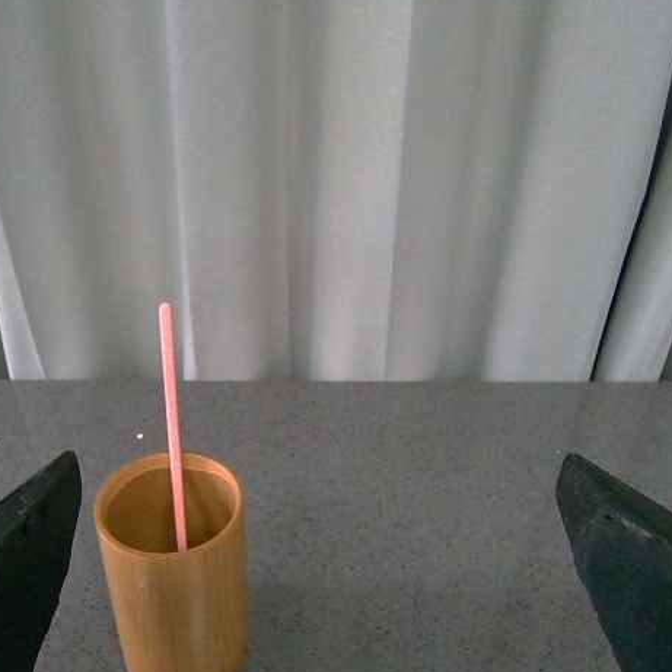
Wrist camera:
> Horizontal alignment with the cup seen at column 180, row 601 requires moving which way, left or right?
left
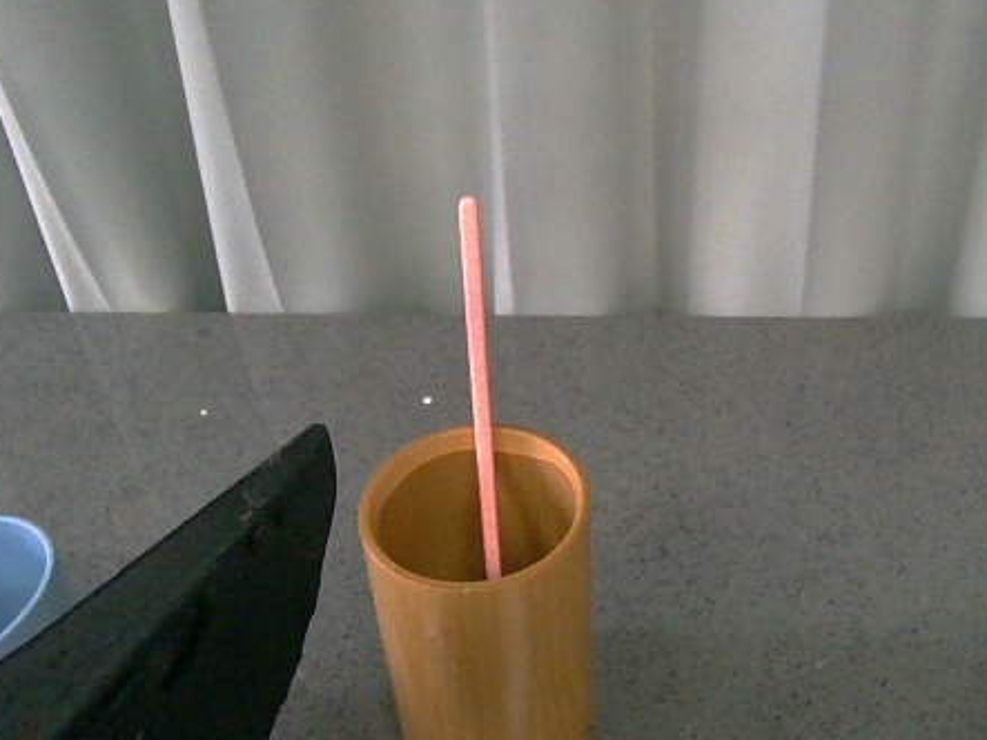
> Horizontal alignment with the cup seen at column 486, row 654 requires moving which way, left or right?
left
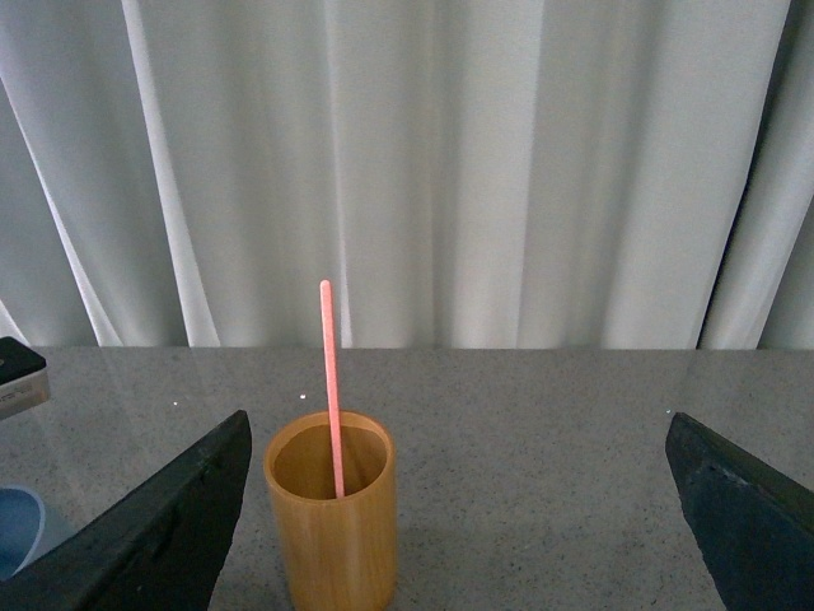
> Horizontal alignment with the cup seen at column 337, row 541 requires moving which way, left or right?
left
